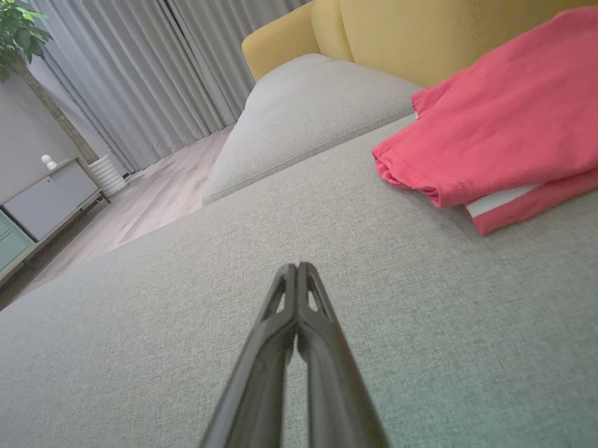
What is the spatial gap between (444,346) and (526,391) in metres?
0.038

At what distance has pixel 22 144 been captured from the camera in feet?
8.578

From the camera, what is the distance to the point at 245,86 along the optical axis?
347.0cm

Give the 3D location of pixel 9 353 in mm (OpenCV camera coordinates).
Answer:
(-342, 151, 332)

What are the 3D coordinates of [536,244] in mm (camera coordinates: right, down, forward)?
(139, 12, 178)

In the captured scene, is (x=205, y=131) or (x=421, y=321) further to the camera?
(x=205, y=131)

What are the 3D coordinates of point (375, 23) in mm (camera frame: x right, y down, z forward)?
(224, -589, 943)

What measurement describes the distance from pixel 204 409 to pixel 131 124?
4.136 metres

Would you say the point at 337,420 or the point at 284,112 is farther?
the point at 284,112

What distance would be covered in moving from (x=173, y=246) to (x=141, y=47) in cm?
375.1

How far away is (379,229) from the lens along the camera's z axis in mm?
237

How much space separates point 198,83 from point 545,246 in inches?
150.59

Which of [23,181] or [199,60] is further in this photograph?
[199,60]

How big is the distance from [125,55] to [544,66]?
402.0 cm

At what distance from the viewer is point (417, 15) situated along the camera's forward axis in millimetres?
643

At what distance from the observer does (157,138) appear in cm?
371.2

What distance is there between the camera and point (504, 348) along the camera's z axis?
0.142 metres

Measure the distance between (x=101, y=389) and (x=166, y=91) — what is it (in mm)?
3857

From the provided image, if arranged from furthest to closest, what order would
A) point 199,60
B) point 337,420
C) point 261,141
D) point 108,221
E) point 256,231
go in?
point 199,60 → point 108,221 → point 261,141 → point 256,231 → point 337,420

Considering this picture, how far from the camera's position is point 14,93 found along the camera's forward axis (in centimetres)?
272.6

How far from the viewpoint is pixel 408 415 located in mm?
136

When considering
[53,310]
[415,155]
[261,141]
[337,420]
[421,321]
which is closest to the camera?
[337,420]

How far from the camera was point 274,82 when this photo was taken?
1662mm
